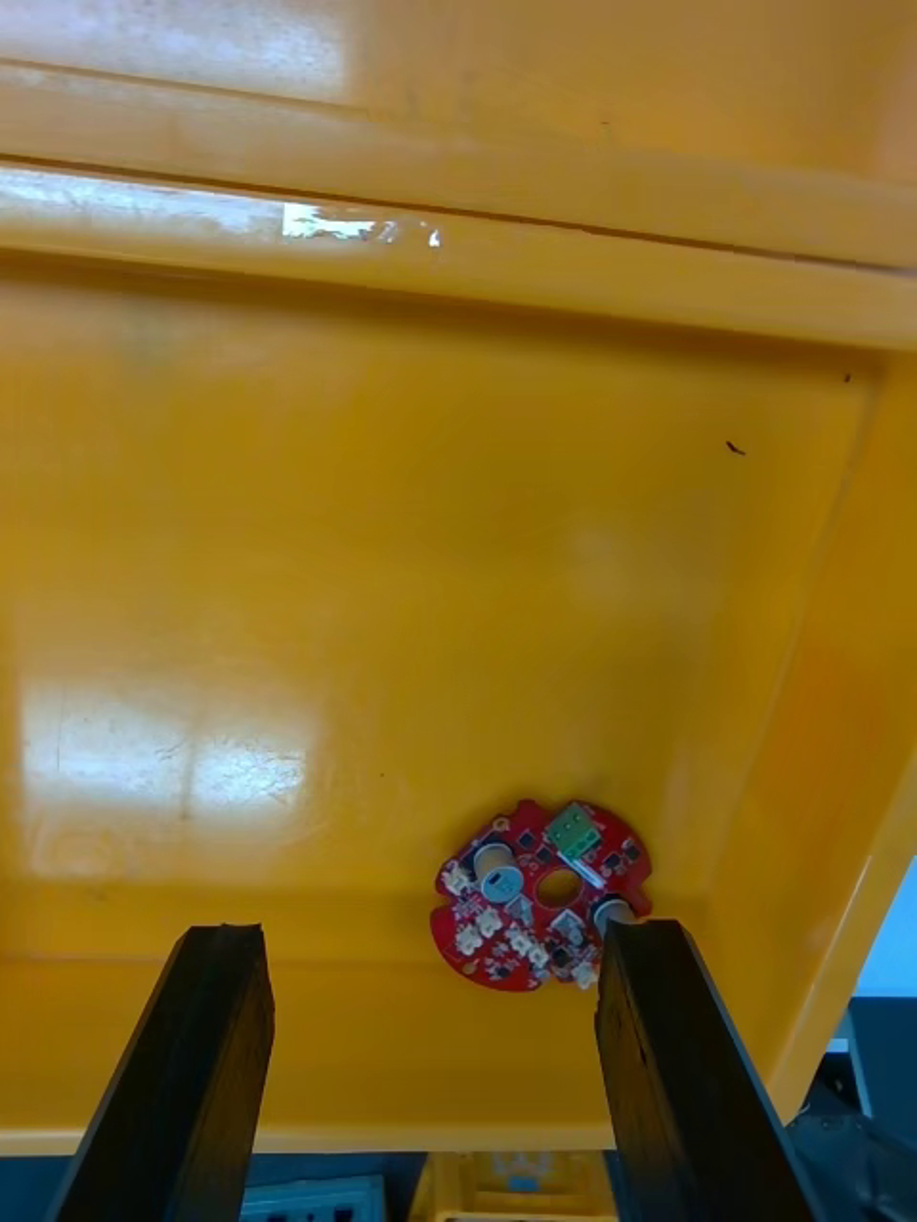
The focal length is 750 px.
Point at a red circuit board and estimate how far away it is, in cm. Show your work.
Pixel: (535, 930)
Edges: (440, 895), (644, 895)
Size in the image = 644 - 440 = 204 px
Physical size ≈ 8.5 cm
Distance = focal length · physical size / size in the image = 750 · 8.5 / 204 = 31.2 cm
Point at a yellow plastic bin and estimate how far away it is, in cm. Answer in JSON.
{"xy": [339, 451], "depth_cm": 22.8}
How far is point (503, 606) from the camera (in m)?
0.254
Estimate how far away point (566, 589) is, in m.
0.253
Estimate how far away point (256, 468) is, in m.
0.228
